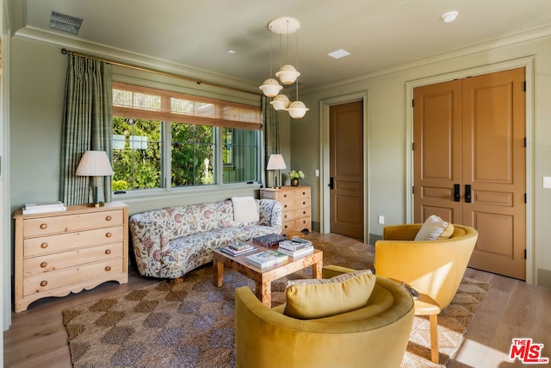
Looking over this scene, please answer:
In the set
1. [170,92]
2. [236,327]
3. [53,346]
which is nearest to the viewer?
[236,327]

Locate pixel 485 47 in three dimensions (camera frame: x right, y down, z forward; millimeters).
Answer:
(2409, -1557, 3336)

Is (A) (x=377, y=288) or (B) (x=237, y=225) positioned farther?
(B) (x=237, y=225)

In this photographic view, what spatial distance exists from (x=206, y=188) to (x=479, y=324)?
11.7 feet

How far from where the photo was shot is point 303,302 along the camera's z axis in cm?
119

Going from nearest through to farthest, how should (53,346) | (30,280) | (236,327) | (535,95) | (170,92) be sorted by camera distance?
(236,327) → (53,346) → (30,280) → (535,95) → (170,92)

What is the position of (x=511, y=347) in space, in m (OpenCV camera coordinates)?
(1.65, 1.14, 2.03)

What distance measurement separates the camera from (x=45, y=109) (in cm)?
306

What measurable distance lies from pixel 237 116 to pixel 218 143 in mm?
555

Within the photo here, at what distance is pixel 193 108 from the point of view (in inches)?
165

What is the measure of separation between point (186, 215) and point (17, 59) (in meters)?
2.35

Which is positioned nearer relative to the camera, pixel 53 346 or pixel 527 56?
pixel 53 346

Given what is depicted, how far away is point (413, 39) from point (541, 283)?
2.95 m

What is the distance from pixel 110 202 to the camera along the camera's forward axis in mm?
3357

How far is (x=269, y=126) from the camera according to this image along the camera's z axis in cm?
510

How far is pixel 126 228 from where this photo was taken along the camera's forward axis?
10.2ft

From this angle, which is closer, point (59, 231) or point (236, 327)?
point (236, 327)

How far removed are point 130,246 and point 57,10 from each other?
246 cm

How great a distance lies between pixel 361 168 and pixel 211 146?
2.44 meters

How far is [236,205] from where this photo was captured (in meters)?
4.33

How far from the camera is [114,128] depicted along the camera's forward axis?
3.60 metres

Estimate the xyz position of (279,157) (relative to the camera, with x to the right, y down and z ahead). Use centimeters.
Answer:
(7, -45, 496)

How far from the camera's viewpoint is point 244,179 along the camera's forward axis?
16.6 feet
